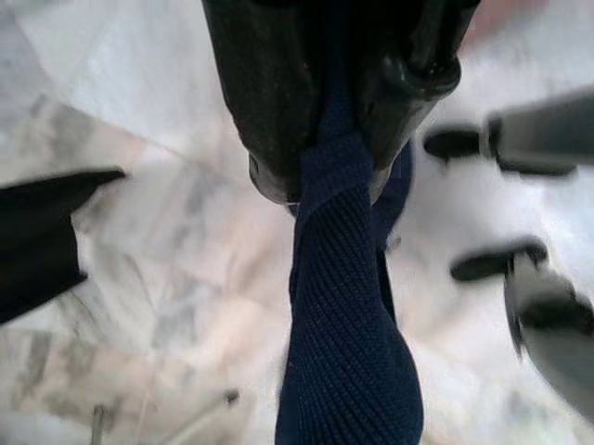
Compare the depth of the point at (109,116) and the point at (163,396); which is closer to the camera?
point at (109,116)

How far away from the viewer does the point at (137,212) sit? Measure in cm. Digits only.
93.2

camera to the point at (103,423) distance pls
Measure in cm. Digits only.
110.6

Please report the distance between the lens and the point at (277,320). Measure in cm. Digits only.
93.1

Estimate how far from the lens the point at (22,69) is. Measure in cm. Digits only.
91.5

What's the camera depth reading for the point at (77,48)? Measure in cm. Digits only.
88.0

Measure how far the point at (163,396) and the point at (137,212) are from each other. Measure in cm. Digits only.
52.6

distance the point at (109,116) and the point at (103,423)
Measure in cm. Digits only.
89.0

